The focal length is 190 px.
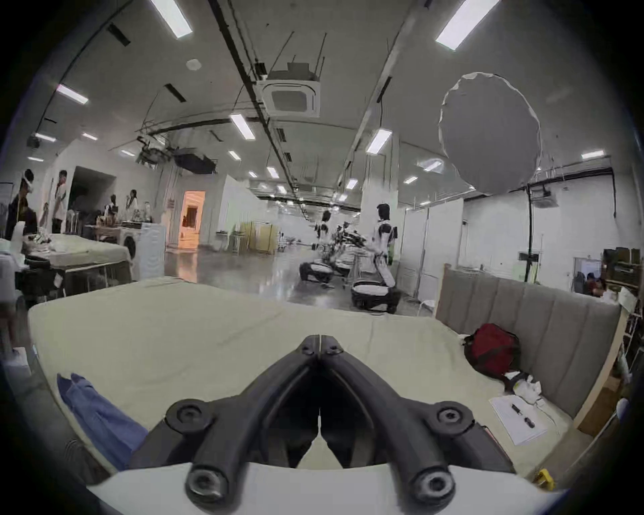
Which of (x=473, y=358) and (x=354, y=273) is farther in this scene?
(x=354, y=273)

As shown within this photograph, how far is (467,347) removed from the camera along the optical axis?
0.62m

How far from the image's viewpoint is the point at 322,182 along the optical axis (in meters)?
8.22

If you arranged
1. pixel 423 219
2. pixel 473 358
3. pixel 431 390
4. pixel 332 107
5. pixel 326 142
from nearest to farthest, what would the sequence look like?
pixel 431 390
pixel 473 358
pixel 423 219
pixel 332 107
pixel 326 142

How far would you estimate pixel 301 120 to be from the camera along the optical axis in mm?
5296

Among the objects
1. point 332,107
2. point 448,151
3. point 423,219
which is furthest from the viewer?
point 332,107

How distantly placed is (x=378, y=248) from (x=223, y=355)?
2.33 meters

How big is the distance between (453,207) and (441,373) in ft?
8.97

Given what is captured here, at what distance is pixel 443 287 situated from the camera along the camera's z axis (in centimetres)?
109.2

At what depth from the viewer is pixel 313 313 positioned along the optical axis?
3.376ft

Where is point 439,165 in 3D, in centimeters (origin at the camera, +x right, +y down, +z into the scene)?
(475.3, -372.9, 614.9)

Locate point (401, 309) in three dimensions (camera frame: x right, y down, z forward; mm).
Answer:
(1244, 808, 2758)

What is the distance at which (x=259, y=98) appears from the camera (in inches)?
116.40

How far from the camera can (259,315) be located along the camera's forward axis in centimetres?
87.3

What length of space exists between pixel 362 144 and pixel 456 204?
4.96 meters

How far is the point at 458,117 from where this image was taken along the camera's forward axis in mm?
853

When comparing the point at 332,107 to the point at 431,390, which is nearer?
the point at 431,390

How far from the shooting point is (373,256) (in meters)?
2.72

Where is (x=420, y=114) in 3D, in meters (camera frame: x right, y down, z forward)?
(2.790, -4.068, 3.917)

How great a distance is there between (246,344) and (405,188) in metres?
8.09

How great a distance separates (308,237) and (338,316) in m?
6.79

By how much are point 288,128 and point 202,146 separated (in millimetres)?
3371

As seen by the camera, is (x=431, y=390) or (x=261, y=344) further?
(x=261, y=344)
